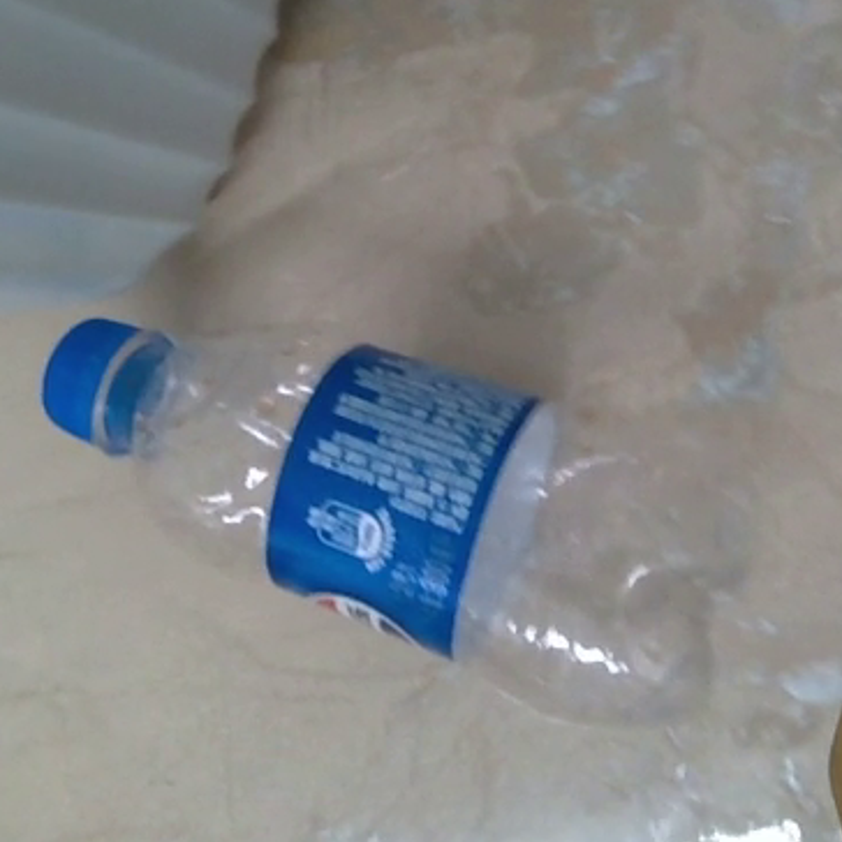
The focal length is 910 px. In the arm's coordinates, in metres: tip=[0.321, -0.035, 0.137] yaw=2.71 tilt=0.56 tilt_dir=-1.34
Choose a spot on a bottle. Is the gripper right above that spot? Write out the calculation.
Bottle: at (412, 496)
Where the gripper would land: (604, 517)
Gap right in the image ≈ -0.026 m
Gap up in the image ≈ 0.011 m
Image right, in the arm's axes = (cos(yaw), sin(yaw)) = (cos(2.71), sin(2.71)) = (-0.908, 0.418)
Image up, in the arm's axes = (-sin(yaw), cos(yaw)) = (-0.418, -0.908)
Move = gap right × image right + gap up × image up = -0.026 × (-0.908, 0.418) + 0.011 × (-0.418, -0.908) = (0.019, -0.021) m
Target = tip + move = (0.321, -0.035) + (0.019, -0.021) = (0.340, -0.056) m
Distance to move = √(0.019² + (-0.021)²) = 0.028 m
Lined up (within 0.02 m)? 0.028 ≥ 0.02, so no
